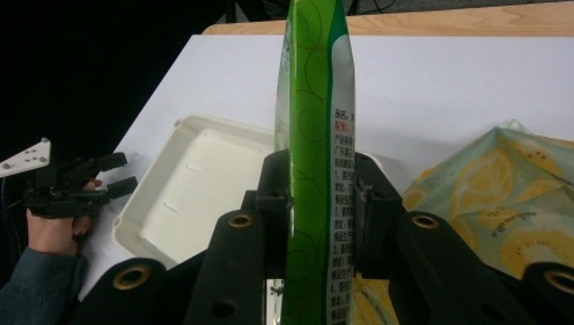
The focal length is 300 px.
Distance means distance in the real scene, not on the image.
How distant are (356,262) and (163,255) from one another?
366 millimetres

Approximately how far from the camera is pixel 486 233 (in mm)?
235

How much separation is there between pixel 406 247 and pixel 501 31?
15.63 inches

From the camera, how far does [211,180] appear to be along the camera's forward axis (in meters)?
0.409

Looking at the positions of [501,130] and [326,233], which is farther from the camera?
[501,130]

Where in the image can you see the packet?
(316, 163)

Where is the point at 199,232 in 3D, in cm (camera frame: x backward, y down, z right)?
(-37.8, 9.0, -11.1)

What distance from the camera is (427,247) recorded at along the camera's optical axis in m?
0.063

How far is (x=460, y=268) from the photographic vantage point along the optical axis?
0.056 metres

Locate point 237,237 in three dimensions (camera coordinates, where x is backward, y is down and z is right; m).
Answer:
(-0.067, 0.017, -0.011)

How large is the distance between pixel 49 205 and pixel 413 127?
1.523ft

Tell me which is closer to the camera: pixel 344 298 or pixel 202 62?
pixel 344 298

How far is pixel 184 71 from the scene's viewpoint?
0.570 m

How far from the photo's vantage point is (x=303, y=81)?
3.09 inches

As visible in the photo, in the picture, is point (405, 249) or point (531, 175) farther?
point (531, 175)

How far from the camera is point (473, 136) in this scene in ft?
0.944

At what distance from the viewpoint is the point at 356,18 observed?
45.5 centimetres

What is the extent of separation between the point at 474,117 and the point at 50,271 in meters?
0.553
